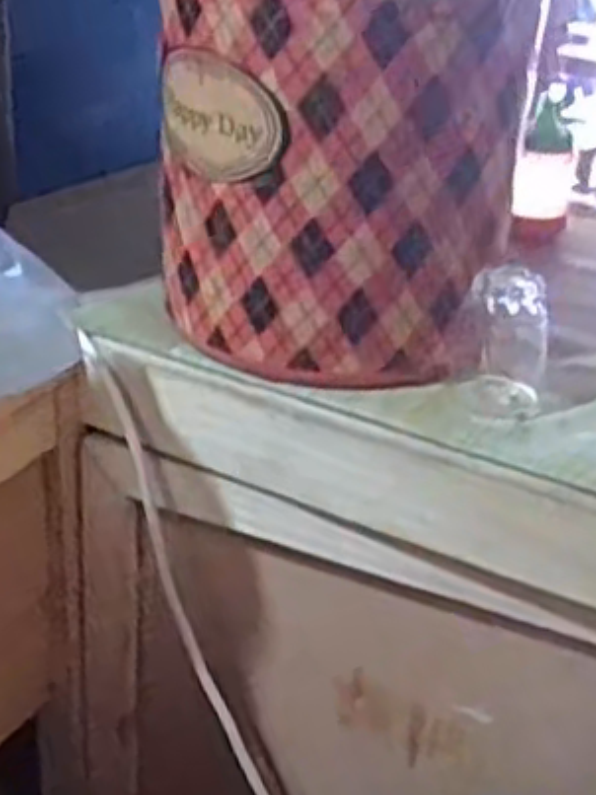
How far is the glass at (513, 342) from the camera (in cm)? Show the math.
Endpoints: (508, 264), (508, 419)
Physical size ≈ 11.2 cm
Size in pixels = 419 - 264 = 155 px
Focal length ≈ 1190 px
Depth = focal length * physical size / size in pixels = 1190 * 11.2 / 155 = 86.0 cm
